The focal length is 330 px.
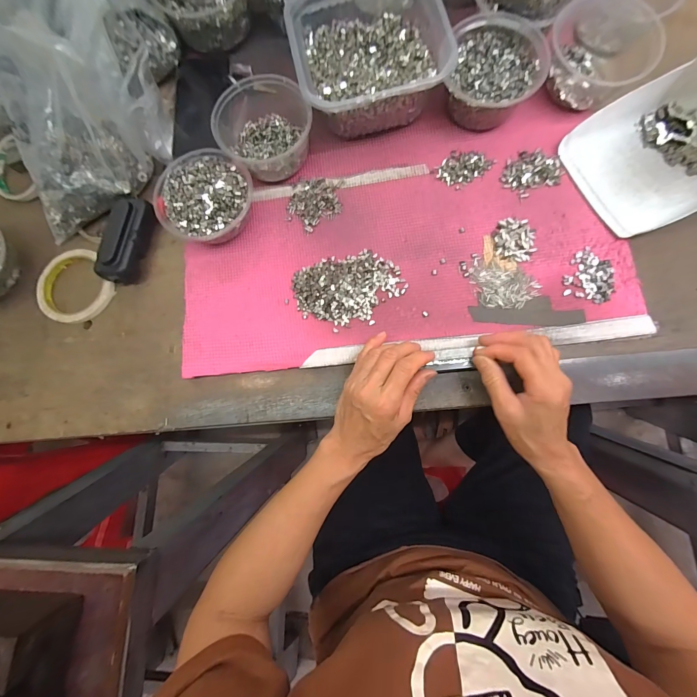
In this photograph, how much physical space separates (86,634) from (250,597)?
0.235 m

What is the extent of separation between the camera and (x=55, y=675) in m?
0.359

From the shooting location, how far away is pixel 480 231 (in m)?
0.390

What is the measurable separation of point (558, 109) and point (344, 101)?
0.274m

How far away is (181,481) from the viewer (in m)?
1.060

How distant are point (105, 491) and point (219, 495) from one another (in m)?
0.281

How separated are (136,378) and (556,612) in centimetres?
59.0

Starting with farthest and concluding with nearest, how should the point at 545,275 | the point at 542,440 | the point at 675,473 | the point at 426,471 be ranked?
the point at 426,471, the point at 675,473, the point at 545,275, the point at 542,440

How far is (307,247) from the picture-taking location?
0.404 metres

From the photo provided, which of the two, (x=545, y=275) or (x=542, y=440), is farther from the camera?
(x=545, y=275)

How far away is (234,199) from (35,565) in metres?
0.509

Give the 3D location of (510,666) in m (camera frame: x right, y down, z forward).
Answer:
(0.120, 0.235, 0.241)

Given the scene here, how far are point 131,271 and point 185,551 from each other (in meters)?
0.434

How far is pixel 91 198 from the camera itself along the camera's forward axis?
16.05 inches

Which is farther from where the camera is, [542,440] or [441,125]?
[441,125]

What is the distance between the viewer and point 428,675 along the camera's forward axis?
0.238m

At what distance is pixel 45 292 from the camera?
42.0 centimetres

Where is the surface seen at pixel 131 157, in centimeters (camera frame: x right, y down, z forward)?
(-27.9, -24.4, 41.8)

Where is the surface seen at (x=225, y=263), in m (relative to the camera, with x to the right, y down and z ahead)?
(-0.154, -0.106, 0.408)

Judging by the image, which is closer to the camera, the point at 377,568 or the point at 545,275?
the point at 545,275

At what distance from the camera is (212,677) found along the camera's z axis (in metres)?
0.248

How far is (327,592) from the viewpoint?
42.0 centimetres

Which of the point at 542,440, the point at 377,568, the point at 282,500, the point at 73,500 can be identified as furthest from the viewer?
the point at 73,500
